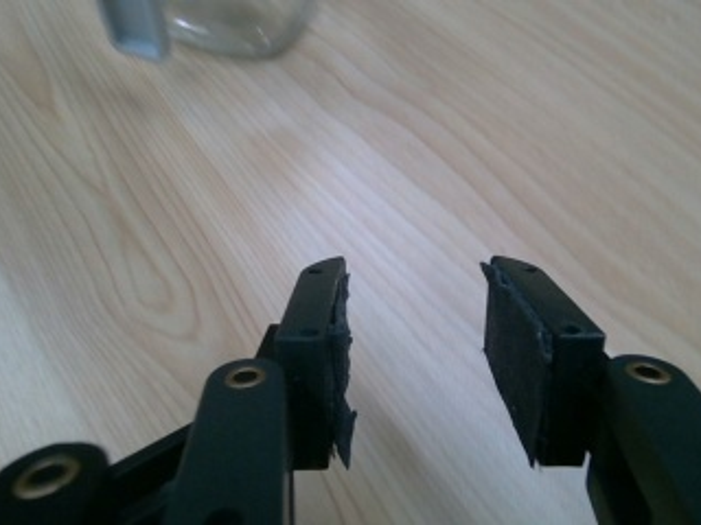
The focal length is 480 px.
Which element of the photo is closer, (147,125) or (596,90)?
(147,125)

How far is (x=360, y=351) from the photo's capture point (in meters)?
0.150

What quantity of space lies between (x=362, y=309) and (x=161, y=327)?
6.3cm

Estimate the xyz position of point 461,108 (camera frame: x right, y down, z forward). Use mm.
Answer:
(50, -69, 211)

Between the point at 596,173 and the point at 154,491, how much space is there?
0.197 metres

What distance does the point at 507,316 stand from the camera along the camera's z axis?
0.086m

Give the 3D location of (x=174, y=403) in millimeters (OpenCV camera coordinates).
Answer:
(-50, 40, 139)

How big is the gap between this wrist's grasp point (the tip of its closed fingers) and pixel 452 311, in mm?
52

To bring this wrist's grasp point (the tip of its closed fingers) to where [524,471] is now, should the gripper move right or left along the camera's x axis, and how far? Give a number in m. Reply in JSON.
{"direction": "right", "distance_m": 0.035}

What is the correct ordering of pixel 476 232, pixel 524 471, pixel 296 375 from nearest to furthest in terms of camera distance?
1. pixel 296 375
2. pixel 524 471
3. pixel 476 232

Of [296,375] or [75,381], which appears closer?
[296,375]

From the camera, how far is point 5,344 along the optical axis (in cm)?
14.5

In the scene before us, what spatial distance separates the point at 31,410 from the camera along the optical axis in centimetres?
13.6

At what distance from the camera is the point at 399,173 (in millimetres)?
188

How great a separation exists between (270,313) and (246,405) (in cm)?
9.3

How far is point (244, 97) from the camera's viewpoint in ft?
0.674

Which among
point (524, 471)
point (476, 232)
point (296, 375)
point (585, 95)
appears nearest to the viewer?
point (296, 375)

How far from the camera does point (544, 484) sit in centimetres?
13.3

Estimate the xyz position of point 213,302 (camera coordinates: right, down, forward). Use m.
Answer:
(-0.044, 0.013, 0.156)

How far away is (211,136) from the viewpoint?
19.2 centimetres

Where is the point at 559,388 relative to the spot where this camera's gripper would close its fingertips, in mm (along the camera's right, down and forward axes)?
(16, 13, -42)

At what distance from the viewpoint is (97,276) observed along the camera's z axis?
0.518 feet

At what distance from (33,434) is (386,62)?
19.7cm

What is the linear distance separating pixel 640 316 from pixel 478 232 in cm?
6.4

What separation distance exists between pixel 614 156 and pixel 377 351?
139 millimetres

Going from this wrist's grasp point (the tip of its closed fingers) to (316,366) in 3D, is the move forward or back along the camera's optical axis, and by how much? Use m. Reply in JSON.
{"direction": "back", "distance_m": 0.040}
